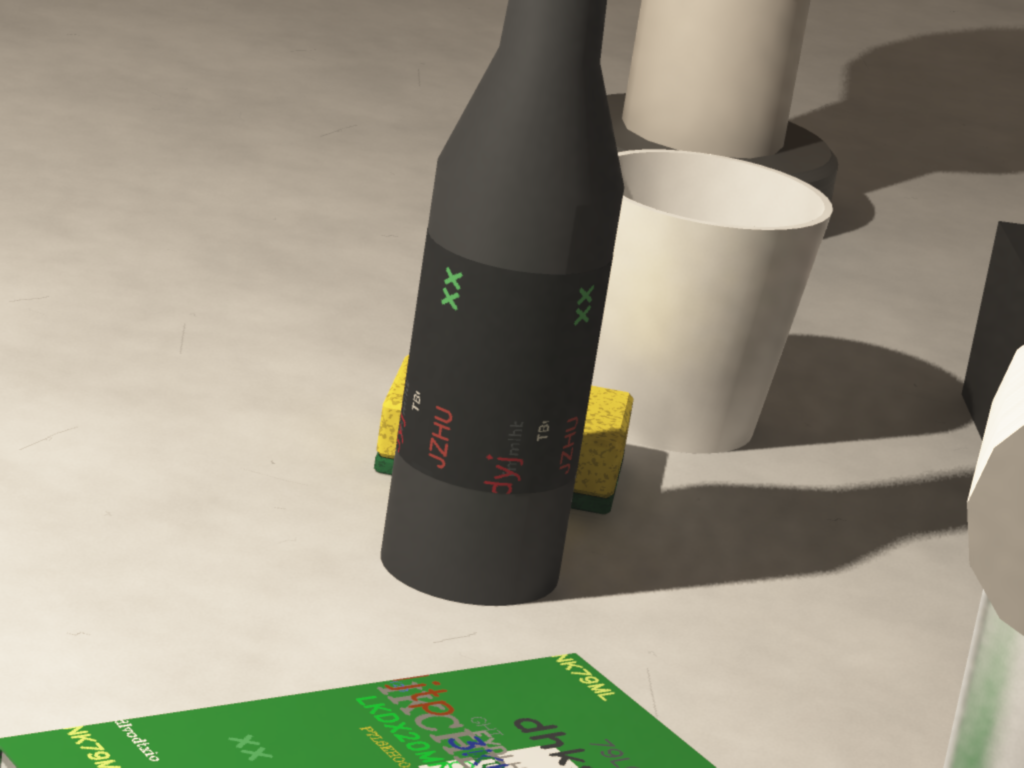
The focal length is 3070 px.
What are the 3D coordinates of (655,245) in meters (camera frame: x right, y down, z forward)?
(0.052, -0.050, 1.110)

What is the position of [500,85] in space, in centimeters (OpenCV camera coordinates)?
(-0.4, -9.2, 95.0)

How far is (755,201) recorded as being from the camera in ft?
3.871

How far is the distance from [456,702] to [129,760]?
10.8 centimetres

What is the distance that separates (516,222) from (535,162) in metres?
0.019

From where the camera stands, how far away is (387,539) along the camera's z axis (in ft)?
3.307

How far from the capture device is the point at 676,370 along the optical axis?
112.9 cm

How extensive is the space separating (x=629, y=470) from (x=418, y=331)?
0.542ft

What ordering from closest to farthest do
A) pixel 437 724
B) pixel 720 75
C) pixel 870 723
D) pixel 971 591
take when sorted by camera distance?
pixel 437 724 → pixel 870 723 → pixel 971 591 → pixel 720 75

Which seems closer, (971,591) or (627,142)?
(971,591)

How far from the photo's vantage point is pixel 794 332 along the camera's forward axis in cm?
129.3

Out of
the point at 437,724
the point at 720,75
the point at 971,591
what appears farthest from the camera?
the point at 720,75

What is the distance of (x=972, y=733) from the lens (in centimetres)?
76.4

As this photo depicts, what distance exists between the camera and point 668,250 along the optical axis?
3.636 ft

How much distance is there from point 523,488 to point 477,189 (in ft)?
0.329

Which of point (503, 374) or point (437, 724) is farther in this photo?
point (503, 374)

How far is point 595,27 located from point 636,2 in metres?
0.867

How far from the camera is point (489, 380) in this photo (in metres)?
0.966

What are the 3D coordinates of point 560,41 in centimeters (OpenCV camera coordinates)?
(1.5, -10.5, 94.2)

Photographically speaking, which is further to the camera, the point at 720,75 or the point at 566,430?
the point at 720,75

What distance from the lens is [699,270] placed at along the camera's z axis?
1109mm

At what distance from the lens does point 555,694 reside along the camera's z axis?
36.12 inches

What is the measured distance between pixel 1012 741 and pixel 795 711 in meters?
0.206
